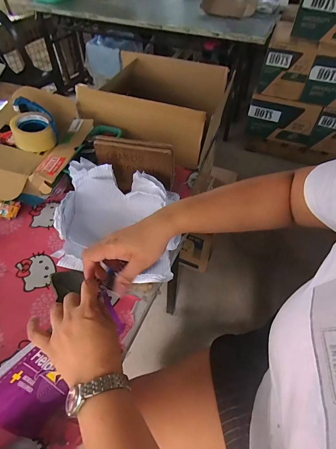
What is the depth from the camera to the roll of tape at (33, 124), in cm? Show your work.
Edge pixels: (28, 99), (28, 152)
Actual span parallel to the image plane ≈ 13.9 cm
Span in the image = 152 − 99 = 53 px
Focal length ≈ 270 px
Distance from the camera = focal length × actual span / span in the image = 270 × 13.9 / 53 = 70.8 cm
